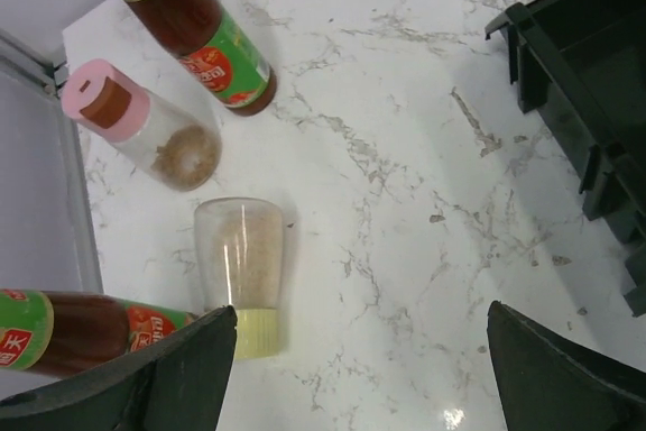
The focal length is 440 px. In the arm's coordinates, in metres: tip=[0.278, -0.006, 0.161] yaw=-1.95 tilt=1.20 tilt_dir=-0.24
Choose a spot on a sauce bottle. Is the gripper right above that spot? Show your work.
Sauce bottle: pixel (187, 20)
Going straight down, the gripper lands at: (441, 354)
Error right in the picture ≈ -0.136 m
Error up in the picture ≈ 0.213 m
Picture right, in the arm's axes = (cos(yaw), sin(yaw)) = (cos(-1.95), sin(-1.95)) = (-0.370, -0.929)
Picture up, in the arm's axes = (-sin(yaw), cos(yaw)) = (0.929, -0.370)
Move = error right * picture right + error up * picture up = -0.136 * (-0.370, -0.929) + 0.213 * (0.929, -0.370) = (0.248, 0.048) m
Target = tip + move = (0.278, -0.006) + (0.248, 0.048) = (0.526, 0.042) m
Length of the move = sqrt(0.248^2 + 0.048^2) = 0.253 m
Lined up (within 0.02 m)? 0.253 >= 0.02, so no
